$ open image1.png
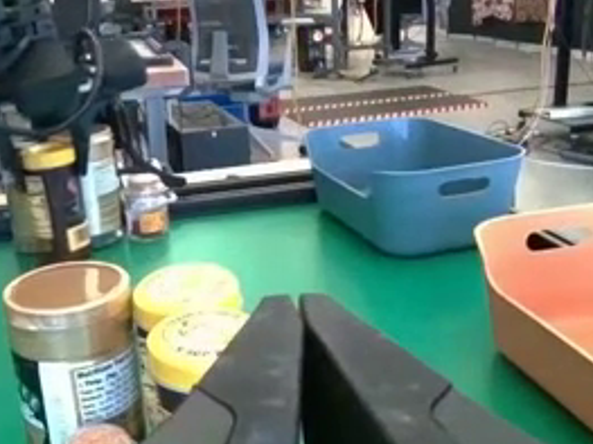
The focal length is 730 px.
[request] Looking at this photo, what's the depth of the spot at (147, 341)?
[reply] About 30.2 cm.
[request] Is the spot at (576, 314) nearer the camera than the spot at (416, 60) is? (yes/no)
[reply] Yes.
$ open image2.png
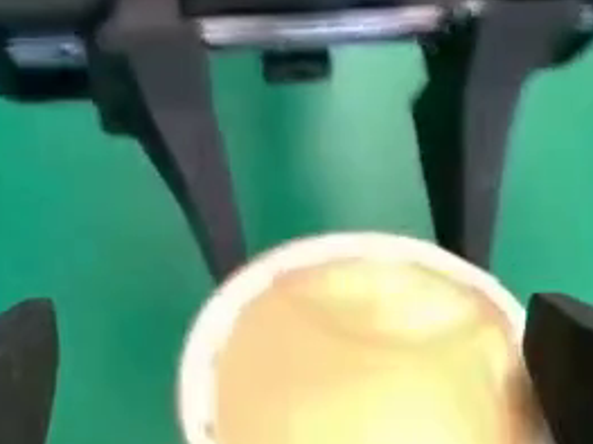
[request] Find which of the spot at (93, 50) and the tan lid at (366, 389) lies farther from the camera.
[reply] The spot at (93, 50).
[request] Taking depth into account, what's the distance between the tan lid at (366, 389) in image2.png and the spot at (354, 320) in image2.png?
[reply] About 1.4 cm.
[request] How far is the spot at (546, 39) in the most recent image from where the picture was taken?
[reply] About 19.5 cm.
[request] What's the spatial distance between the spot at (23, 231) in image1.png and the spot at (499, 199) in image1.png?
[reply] About 44.0 cm.
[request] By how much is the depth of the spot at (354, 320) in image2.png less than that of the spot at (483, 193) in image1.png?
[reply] 52.5 cm.
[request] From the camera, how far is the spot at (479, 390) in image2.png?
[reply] About 12.9 cm.
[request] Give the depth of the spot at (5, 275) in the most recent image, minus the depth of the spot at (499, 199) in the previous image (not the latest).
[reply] -40.4 cm.
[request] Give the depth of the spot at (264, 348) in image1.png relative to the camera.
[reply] About 8.7 cm.
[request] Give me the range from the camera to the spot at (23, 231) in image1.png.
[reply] About 67.2 cm.
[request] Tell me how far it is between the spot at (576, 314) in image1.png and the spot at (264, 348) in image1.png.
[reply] About 47.4 cm.
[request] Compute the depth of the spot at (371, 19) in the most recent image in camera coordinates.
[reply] About 19.9 cm.
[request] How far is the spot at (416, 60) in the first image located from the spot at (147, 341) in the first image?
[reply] About 506.0 cm.
